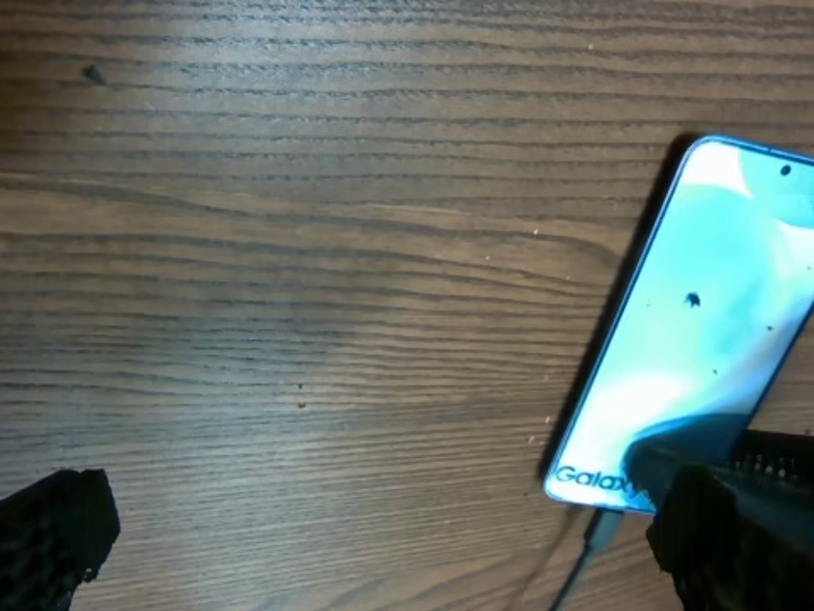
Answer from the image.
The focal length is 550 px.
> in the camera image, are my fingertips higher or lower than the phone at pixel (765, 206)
lower
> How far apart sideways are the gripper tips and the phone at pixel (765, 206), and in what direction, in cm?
14.5 cm right
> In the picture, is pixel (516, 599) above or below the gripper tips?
below
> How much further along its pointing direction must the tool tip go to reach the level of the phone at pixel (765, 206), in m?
about 0.122 m
